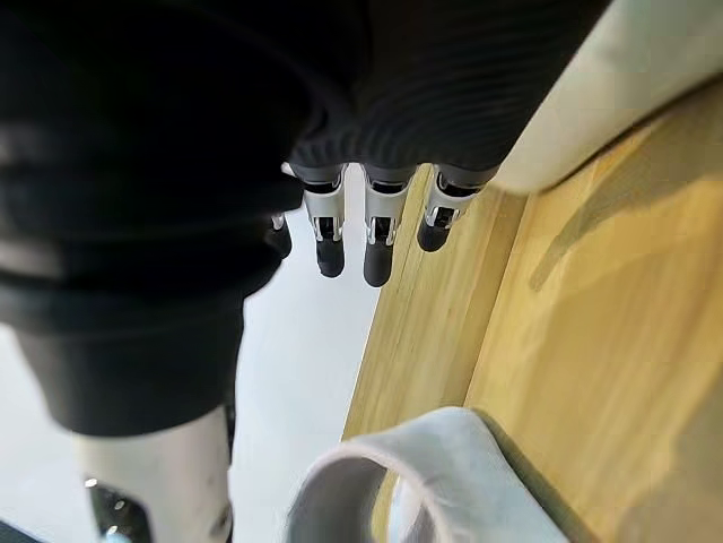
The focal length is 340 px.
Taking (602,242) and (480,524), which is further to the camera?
(602,242)

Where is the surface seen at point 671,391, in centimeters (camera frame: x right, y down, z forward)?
(7.8, 2.5, 8.3)

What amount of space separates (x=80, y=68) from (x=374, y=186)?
91mm

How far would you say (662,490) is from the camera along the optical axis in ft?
0.254

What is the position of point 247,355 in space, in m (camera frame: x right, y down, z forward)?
(-0.106, 0.069, 0.350)

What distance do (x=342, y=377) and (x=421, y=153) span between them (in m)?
0.279

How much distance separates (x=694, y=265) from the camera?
0.286 ft

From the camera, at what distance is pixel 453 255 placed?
0.813ft

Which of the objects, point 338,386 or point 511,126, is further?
point 338,386

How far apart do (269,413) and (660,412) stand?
323mm

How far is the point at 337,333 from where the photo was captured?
12.77 inches

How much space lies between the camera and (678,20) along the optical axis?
9.2cm

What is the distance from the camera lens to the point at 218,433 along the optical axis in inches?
2.59

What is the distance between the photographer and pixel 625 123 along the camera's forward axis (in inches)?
5.23

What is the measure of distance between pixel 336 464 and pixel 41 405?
1.476 feet

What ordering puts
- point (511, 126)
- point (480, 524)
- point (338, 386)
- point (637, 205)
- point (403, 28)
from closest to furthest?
point (403, 28)
point (511, 126)
point (480, 524)
point (637, 205)
point (338, 386)

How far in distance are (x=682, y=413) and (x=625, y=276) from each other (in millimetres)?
47

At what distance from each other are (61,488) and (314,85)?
558mm

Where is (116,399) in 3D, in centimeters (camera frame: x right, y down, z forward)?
(-3.5, 1.7, 5.1)

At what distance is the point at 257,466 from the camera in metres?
0.355

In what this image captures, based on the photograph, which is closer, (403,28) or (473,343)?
(403,28)

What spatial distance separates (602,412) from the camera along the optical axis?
73 millimetres

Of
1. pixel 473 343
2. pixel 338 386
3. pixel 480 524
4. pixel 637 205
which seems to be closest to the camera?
pixel 480 524
